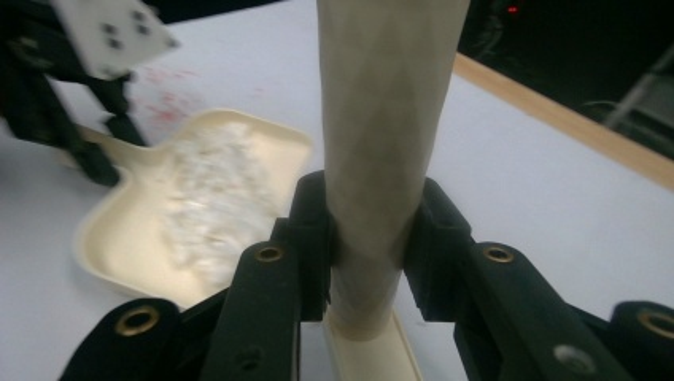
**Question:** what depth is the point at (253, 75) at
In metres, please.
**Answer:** approximately 0.388 metres

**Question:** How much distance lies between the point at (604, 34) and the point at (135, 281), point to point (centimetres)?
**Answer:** approximately 178.5 centimetres

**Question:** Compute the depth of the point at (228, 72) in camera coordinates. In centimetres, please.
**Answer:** approximately 38.5 centimetres

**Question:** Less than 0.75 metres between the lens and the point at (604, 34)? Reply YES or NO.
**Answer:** NO

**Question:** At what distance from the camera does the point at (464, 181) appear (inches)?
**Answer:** approximately 12.1 inches

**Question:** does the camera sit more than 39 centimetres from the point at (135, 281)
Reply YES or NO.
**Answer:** NO

